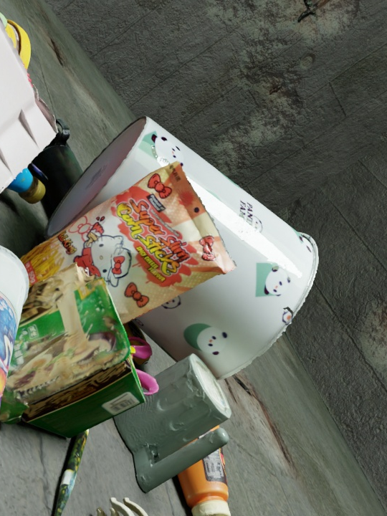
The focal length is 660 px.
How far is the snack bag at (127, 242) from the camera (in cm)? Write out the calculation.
Endpoints: (32, 285), (200, 200)
Actual span ≈ 18.5 cm
Span in the image = sqrt((200 - 32)^2 + (285 - 200)^2) = 188 px
Depth = focal length * actual span / span in the image = 660 * 18.5 / 188 = 64.9 cm
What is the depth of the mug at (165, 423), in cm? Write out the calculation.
Endpoints: (126, 446), (222, 389)
Actual span ≈ 11.7 cm
Span in the image = sqrt((222 - 126)^2 + (446 - 389)^2) = 112 px
Depth = focal length * actual span / span in the image = 660 * 11.7 / 112 = 68.9 cm
